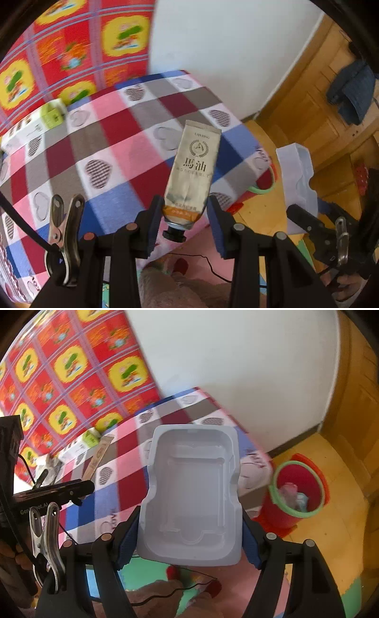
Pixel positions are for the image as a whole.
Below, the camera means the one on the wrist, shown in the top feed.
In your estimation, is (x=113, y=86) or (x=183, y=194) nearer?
(x=183, y=194)

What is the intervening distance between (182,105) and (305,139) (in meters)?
1.47

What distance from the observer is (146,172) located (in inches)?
9.41

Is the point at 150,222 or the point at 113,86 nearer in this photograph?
the point at 150,222

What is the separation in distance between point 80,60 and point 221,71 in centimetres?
54.4

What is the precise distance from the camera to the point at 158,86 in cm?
34.6

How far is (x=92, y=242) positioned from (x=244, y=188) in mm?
263

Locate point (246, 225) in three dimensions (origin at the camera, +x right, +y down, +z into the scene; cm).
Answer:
(49.7, 49.4, 98.7)

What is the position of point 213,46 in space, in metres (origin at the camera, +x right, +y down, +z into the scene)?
(0.104, -0.403, 0.378)

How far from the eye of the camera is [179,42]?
313mm

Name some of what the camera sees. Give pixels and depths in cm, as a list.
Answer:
- checked heart-pattern cloth (113,146): 24.7 cm
- bin (265,184): 67.5 cm
- beige cream tube (192,170): 11.5 cm

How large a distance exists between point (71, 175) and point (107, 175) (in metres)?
0.07

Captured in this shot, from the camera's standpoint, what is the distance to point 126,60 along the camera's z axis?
0.28m

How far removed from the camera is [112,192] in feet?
0.69

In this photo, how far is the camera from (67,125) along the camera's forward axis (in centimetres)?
24.5

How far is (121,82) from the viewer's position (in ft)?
1.08

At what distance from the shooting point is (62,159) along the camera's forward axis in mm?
212

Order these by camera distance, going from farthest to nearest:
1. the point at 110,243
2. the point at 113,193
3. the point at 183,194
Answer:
the point at 113,193, the point at 183,194, the point at 110,243
